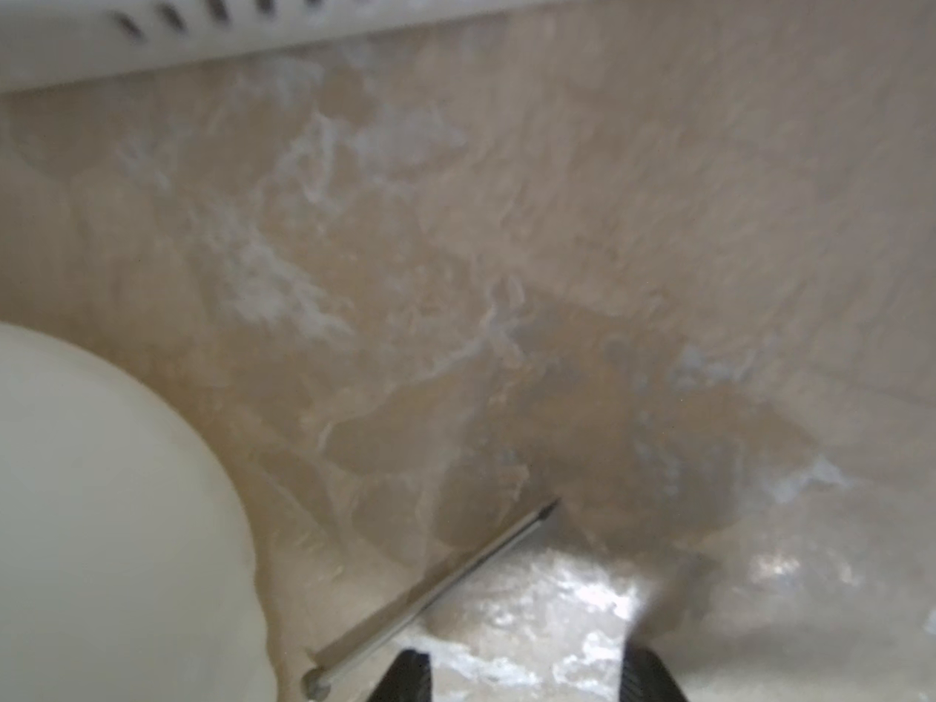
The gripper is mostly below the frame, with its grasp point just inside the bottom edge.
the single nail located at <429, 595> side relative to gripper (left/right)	Left.
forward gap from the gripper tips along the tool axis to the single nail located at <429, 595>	10 mm.
